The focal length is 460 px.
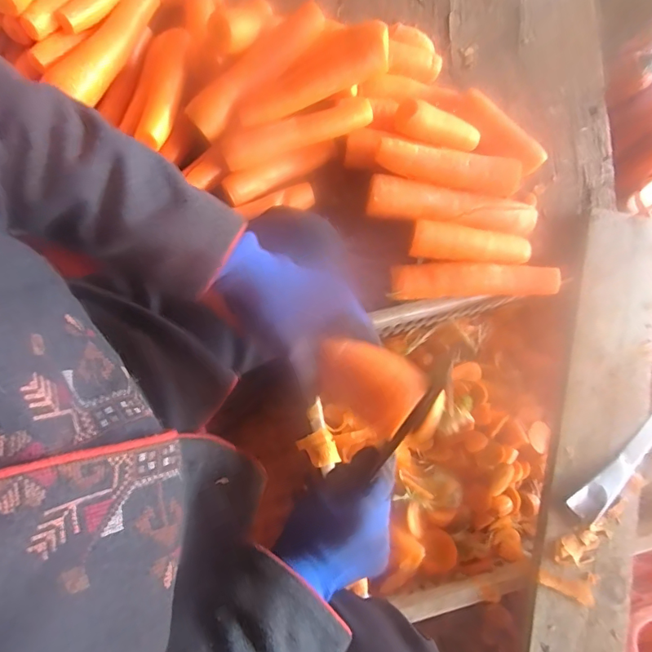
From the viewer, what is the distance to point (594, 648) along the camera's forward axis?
48.3 centimetres

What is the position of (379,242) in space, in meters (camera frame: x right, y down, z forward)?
(0.069, -0.108, 0.605)

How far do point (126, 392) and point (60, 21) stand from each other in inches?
20.76

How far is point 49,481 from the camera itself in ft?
0.641

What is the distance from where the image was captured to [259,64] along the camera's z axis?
563mm

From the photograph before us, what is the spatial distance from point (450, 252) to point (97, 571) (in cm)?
48.9

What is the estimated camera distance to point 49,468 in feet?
0.647

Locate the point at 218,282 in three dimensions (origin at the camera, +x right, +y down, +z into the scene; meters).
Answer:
(-0.076, -0.030, 0.319)

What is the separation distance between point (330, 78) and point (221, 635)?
1.825ft

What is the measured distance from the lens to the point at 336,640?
0.336 m

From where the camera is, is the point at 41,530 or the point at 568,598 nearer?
the point at 41,530

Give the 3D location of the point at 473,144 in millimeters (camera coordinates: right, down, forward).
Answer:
(189, -233, 604)

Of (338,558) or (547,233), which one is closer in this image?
(338,558)

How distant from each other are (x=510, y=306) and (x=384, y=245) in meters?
0.250

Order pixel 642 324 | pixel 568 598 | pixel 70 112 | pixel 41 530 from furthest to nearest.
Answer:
pixel 642 324
pixel 568 598
pixel 70 112
pixel 41 530

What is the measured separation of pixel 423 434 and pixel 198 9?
24.69 inches

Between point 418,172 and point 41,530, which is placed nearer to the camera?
point 41,530

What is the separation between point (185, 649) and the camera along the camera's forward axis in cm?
29.6

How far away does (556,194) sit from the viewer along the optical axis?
636 mm

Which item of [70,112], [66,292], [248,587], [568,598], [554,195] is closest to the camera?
[66,292]

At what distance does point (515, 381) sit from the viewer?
0.670 meters

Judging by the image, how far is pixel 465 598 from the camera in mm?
507

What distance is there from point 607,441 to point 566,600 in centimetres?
17.9
